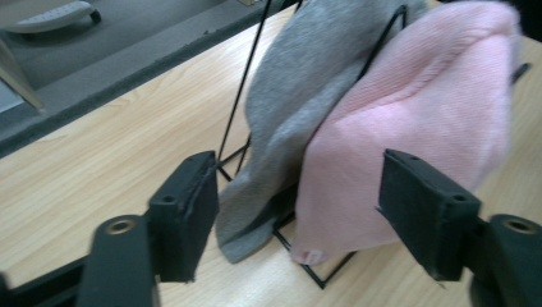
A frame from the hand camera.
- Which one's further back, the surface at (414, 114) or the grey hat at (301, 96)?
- The grey hat at (301, 96).
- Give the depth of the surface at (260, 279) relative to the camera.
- Approx. 23.9 centimetres.
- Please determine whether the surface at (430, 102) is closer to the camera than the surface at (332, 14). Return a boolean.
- True
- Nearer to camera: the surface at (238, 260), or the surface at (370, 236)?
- The surface at (370, 236).
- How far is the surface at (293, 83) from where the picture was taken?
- Approx. 14.7 centimetres.
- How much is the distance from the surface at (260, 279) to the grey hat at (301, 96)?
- Approx. 16.6 centimetres.
